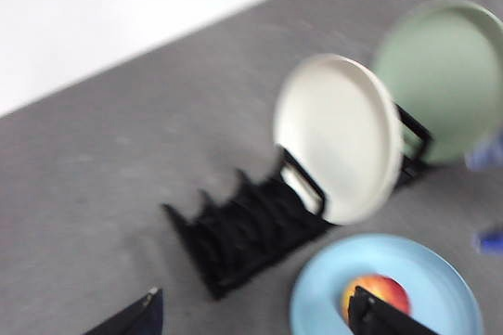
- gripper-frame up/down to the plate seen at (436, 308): Down 19 centimeters.
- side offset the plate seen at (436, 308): Right 20 centimeters.
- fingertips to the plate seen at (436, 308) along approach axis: 30 centimeters.
